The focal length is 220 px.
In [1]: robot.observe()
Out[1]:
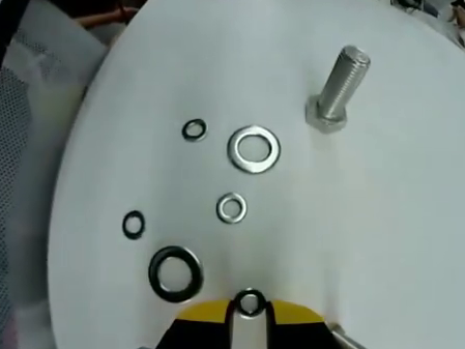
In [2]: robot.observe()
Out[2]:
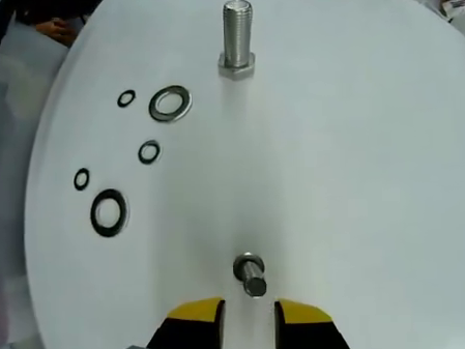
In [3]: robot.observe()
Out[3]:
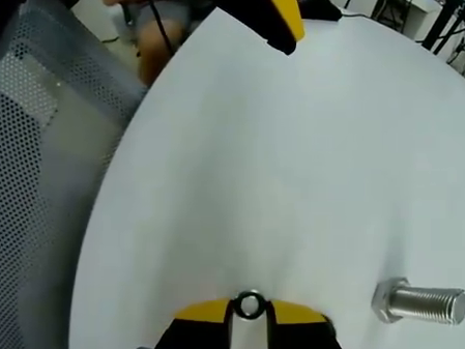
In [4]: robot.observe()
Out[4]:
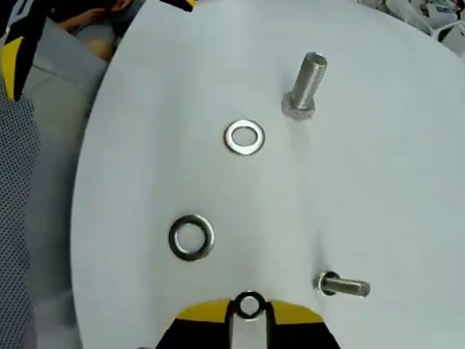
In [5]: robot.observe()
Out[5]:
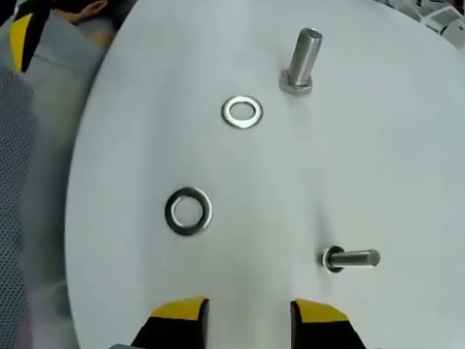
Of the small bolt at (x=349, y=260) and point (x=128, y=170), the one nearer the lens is the small bolt at (x=349, y=260).
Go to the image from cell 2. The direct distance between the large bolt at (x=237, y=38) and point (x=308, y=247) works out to 15.3 centimeters.
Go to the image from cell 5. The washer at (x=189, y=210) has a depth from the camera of 15.7 centimeters.
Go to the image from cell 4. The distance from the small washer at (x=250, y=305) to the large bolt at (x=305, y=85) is 17.3 centimeters.
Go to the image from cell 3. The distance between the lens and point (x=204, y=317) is 7.9 centimeters.
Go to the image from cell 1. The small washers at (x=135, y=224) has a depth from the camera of 13.4 centimeters.
